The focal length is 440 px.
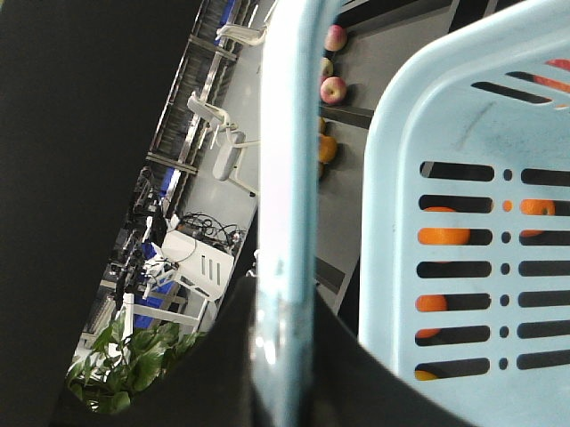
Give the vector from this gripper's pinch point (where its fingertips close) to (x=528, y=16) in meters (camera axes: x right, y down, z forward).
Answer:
(0.086, -0.091, 0.031)

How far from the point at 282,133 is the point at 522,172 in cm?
22.1

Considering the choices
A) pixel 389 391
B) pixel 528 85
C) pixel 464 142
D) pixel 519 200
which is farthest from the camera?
pixel 519 200

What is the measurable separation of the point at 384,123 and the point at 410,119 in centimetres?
1.3

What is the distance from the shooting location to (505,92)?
0.21m

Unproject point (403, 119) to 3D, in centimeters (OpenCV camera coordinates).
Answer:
(6.2, -3.7, 21.6)

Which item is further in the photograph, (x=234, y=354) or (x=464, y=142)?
(x=464, y=142)

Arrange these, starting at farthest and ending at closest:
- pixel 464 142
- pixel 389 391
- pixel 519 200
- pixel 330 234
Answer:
pixel 330 234, pixel 519 200, pixel 464 142, pixel 389 391

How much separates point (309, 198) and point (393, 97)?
5.78 inches

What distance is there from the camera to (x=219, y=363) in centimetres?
7.4

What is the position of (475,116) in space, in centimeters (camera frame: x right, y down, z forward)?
(9.8, -3.9, 21.8)

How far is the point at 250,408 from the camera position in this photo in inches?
2.52

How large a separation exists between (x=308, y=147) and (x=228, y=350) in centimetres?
3.9

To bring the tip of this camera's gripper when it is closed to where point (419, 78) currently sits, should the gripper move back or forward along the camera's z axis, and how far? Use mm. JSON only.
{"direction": "forward", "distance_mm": 77}

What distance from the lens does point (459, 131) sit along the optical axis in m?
0.22

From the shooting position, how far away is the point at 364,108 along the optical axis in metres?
1.17

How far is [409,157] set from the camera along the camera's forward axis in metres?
0.22

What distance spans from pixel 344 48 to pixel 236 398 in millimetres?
1452

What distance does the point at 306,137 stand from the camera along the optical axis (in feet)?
0.26

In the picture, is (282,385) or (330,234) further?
(330,234)

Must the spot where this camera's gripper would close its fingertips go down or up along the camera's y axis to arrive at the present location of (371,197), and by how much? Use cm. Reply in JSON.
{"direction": "up", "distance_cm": 2.9}

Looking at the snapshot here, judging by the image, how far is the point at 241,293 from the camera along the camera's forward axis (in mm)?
104

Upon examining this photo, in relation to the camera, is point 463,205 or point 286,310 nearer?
point 286,310

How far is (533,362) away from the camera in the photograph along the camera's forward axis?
0.836 ft

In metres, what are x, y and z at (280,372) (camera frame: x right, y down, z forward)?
(0.001, 0.034, 0.084)

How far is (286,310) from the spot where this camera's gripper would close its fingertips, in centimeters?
3.6

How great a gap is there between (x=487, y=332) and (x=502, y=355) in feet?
0.05
